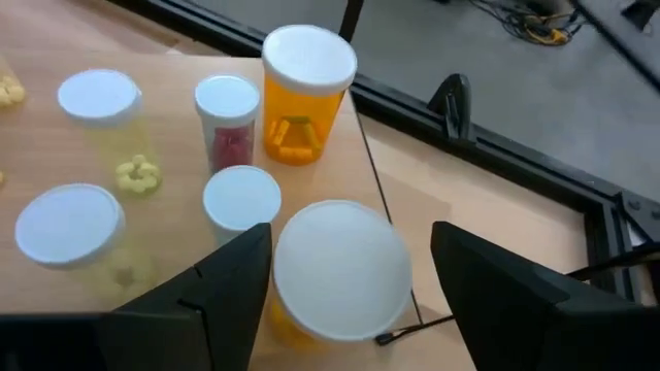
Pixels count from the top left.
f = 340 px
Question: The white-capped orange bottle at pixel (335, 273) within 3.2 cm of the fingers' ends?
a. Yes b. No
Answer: a.

